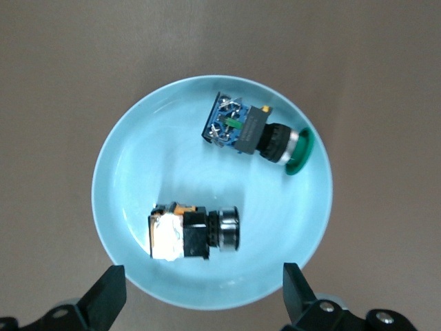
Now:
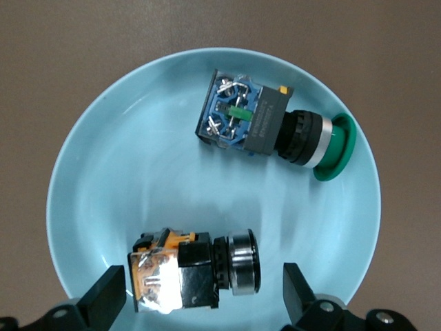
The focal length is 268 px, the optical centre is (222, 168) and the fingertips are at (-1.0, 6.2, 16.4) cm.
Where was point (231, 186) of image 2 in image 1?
[224, 174]
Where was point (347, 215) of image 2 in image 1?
[307, 201]
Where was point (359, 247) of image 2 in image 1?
[314, 225]
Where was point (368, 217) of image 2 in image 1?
[322, 203]
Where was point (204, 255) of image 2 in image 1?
[202, 221]
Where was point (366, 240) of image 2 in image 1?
[319, 220]
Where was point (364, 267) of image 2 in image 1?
[317, 241]
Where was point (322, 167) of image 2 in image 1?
[290, 165]
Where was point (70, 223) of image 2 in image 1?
[107, 193]
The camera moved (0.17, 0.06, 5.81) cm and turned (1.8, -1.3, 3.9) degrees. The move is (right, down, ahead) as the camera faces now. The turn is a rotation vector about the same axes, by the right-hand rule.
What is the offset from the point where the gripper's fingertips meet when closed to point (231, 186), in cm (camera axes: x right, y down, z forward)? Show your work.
Same point in image 1: (224, 174)
Lens distortion: small
Corrected for the turn = (224, 174) rotated by (-1.8, 1.3, -3.9) degrees = (231, 182)
Disparity in y = 182 − 186 = -4 px, too small to triangulate
Estimated depth ≈ 16.2 cm
Right of the camera = (x − centre x) × depth / focal length = (231 − 222) × 16.2 / 268 = 0.5 cm
Down from the camera = (y − centre y) × depth / focal length = (186 − 168) × 16.2 / 268 = 1.1 cm
From the fingertips = (right, down, depth) − fingertips = (0.5, 1.1, 16.2) − (-1.0, 6.2, 16.4) = (1.5, -5.1, -0.2) cm
Between the fingers? no
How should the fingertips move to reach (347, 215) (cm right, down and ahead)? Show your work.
Same point in image 1: (307, 201)
Lens distortion: small
Corrected for the turn = (307, 201) rotated by (-1.8, 1.3, -3.9) degrees = (316, 204)
Disparity in x = 316 − 347 = -31 px
Pixels from centre = 316 − 222 = 94 px
Depth = (focal length × move right − pixels from centre × move ahead) / disparity = (268 × 0.17 − 94 × 5.81) / (-31) = (45.56 − 546.14) / (-31) = -500.58 / (-31) = 16.1 cm
Right of the camera = (x − centre x) × depth / focal length = (347 − 222) × 16.1 / 268 = 7.5 cm
Down from the camera = (y − centre y) × depth / focal length = (215 − 168) × 16.1 / 268 = 2.8 cm
From the fingertips = (right, down, depth) − fingertips = (7.5, 2.8, 16.1) − (-1.0, 6.2, 16.4) = (8.5, -3.4, -0.3) cm
Between the fingers? no
